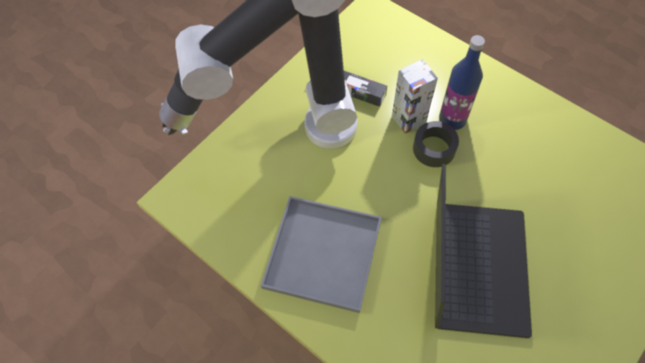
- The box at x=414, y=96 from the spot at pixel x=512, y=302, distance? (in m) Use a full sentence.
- The direct distance between the box at x=414, y=96 and the spot at pixel x=512, y=302 works out to 0.53 m.
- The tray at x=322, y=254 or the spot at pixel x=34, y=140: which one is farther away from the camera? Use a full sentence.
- Between the tray at x=322, y=254 and the spot at pixel x=34, y=140, the greater distance from the camera belongs to the spot at pixel x=34, y=140.
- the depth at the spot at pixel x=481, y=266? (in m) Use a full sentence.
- The camera sees the spot at pixel x=481, y=266 at a depth of 1.31 m.
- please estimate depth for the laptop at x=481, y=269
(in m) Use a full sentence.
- The laptop at x=481, y=269 has a depth from the camera of 1.31 m.
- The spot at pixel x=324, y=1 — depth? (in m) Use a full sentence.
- The camera depth at the spot at pixel x=324, y=1 is 1.05 m.
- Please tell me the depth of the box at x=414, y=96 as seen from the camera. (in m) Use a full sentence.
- Looking through the camera, the box at x=414, y=96 is about 1.36 m away.
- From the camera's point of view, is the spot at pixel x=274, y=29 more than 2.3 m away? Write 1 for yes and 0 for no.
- 0
